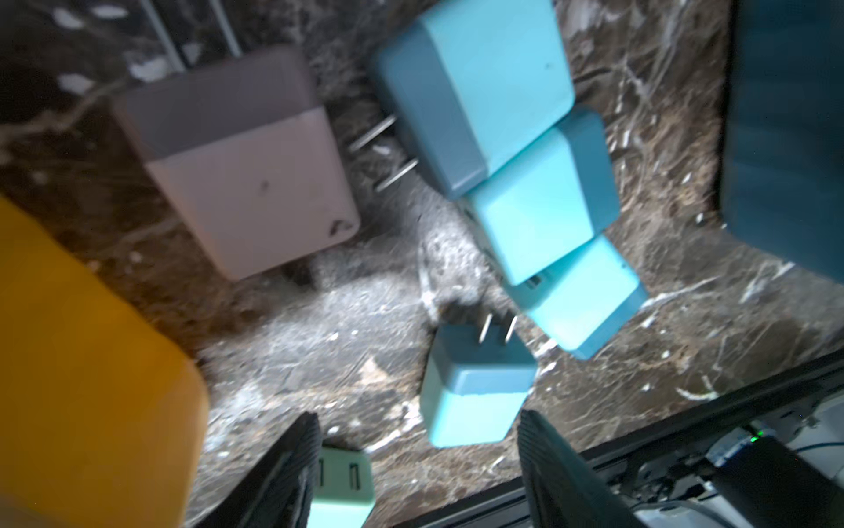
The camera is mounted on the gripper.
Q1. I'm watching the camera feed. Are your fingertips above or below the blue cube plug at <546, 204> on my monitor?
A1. Below.

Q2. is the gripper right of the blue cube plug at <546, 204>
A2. No.

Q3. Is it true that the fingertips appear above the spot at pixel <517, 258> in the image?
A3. No.

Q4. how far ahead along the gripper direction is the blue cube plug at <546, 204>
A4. 2.6 cm.

